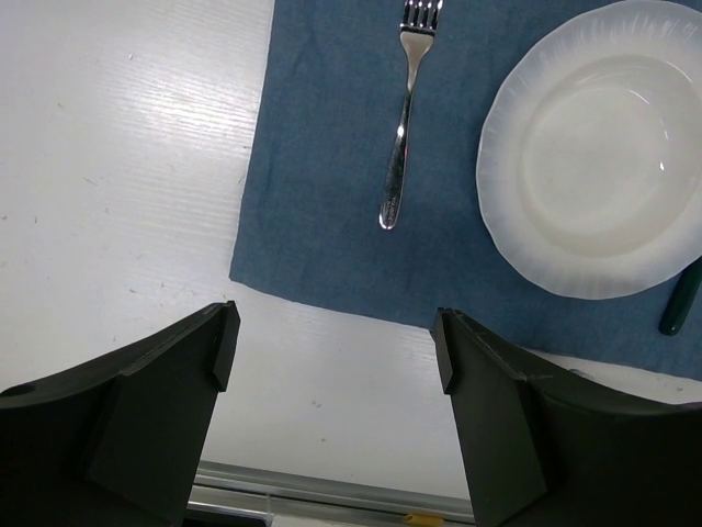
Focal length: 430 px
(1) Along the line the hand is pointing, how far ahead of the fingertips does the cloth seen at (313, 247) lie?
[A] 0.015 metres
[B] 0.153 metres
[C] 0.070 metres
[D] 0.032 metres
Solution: [B] 0.153 metres
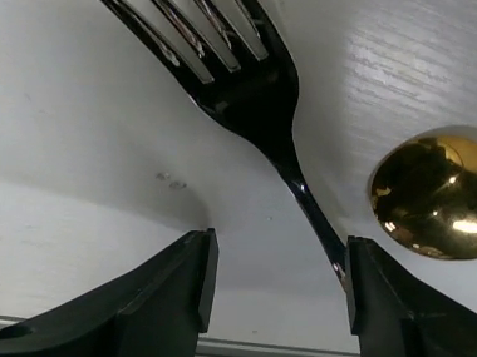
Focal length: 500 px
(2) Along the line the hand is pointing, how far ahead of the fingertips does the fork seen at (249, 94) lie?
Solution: 0.011 metres
